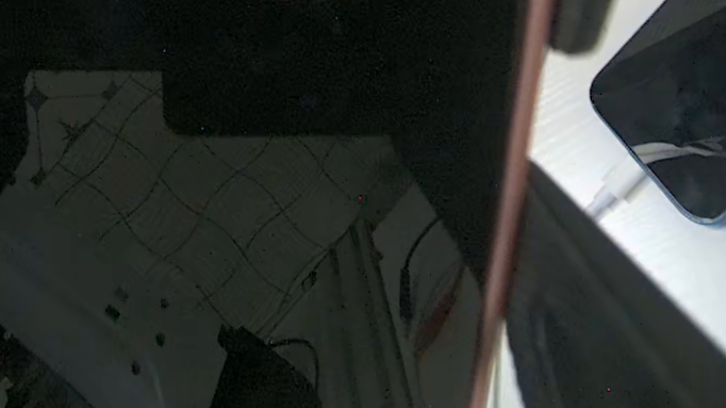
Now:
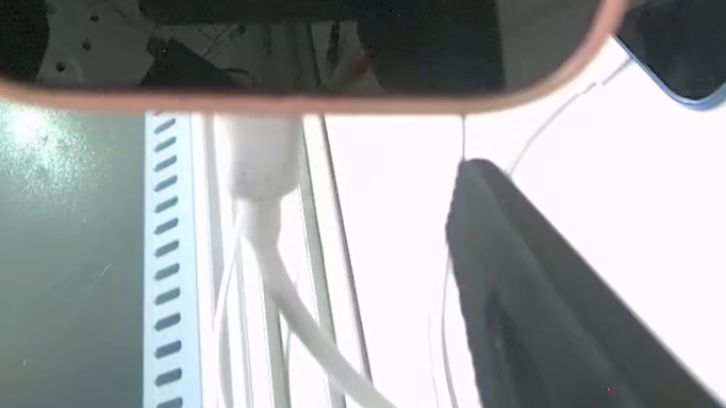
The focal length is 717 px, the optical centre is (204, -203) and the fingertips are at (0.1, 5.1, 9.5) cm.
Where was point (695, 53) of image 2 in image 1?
[704, 171]
